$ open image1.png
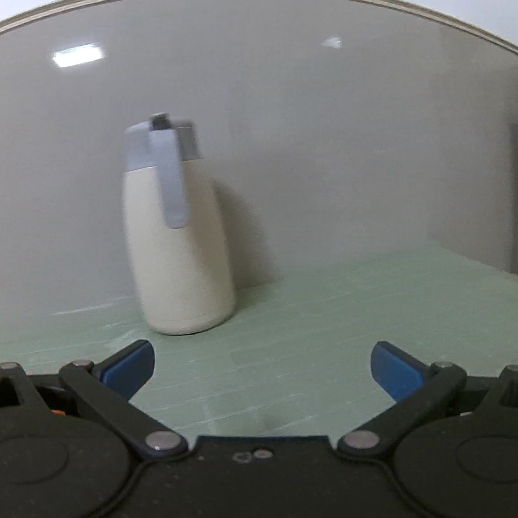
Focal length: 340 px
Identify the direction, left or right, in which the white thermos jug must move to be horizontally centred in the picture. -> Right.
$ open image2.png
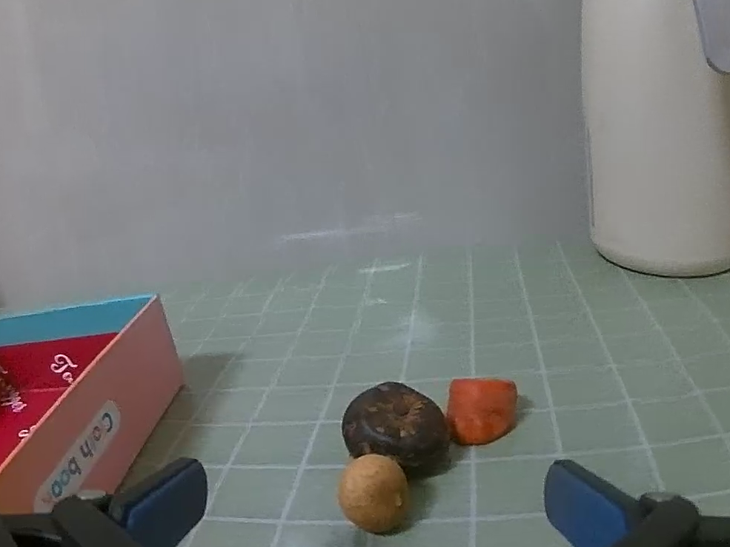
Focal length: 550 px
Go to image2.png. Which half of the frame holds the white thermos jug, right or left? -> Right.
